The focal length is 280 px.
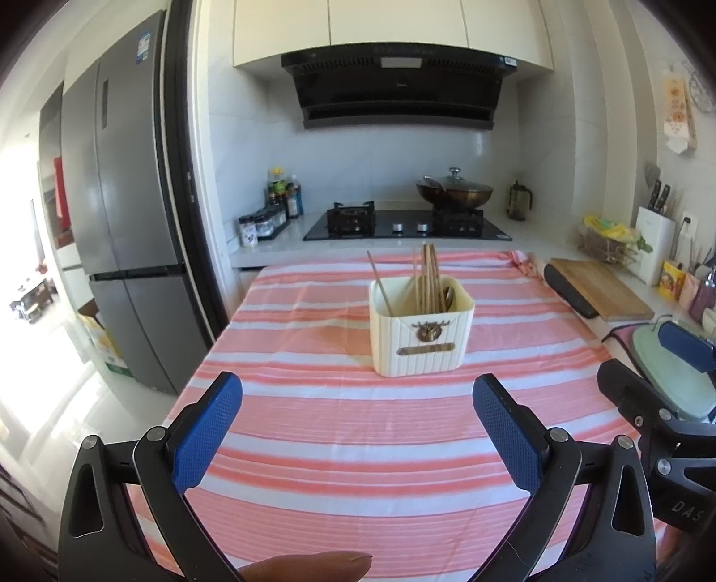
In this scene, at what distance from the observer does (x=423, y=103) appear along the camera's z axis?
0.943 m

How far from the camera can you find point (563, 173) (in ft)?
2.524

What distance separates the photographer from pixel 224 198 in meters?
0.821

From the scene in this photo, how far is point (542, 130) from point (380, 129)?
2.487 feet

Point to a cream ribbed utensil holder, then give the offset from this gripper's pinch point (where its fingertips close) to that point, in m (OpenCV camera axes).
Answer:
(421, 334), offset (0.098, 0.022, 0.270)

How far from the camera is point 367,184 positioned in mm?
1275

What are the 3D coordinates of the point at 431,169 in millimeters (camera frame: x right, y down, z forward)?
(369, -616, 1209)

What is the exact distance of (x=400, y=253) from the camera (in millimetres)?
815

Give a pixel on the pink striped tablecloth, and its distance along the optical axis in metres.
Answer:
(358,430), 0.359 metres

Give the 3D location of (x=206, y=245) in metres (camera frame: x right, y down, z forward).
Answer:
(-0.480, -0.164, 0.790)

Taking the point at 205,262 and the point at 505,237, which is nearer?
the point at 205,262

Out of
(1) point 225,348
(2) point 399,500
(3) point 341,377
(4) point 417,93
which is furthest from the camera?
(4) point 417,93

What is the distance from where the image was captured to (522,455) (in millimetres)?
64

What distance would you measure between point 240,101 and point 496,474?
1.304 meters

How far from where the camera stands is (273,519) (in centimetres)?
23.7

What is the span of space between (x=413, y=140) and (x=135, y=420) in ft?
6.993

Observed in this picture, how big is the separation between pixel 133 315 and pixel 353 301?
3.680 feet

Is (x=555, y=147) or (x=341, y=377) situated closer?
(x=341, y=377)

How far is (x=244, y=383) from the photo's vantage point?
17.31 inches
